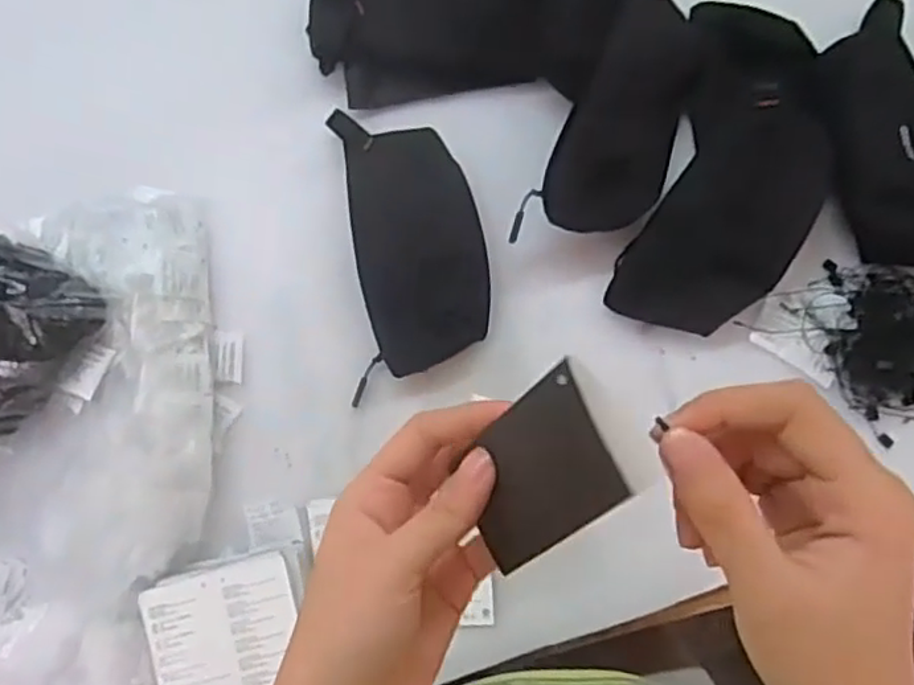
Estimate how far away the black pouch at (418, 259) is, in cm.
60.5
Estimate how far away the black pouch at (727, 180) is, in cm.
59.2
